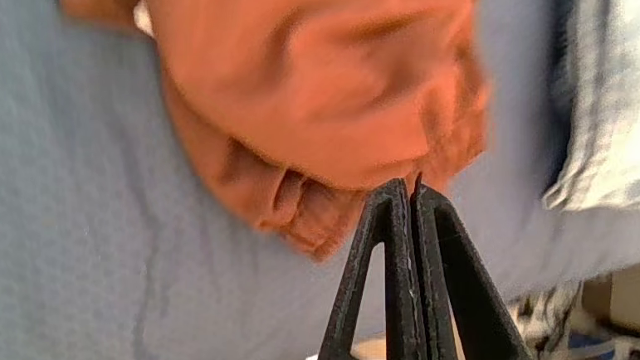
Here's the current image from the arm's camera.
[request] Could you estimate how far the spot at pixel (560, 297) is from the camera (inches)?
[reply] 55.6
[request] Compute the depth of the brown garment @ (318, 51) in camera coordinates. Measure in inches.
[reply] 10.9
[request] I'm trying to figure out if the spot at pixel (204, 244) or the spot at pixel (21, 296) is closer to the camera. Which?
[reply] spot at pixel (21, 296)
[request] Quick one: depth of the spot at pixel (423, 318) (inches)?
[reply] 3.5
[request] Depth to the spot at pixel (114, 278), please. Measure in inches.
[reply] 11.4
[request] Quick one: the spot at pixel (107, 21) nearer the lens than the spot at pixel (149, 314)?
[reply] yes
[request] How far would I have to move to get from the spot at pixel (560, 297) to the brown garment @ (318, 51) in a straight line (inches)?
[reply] 53.8
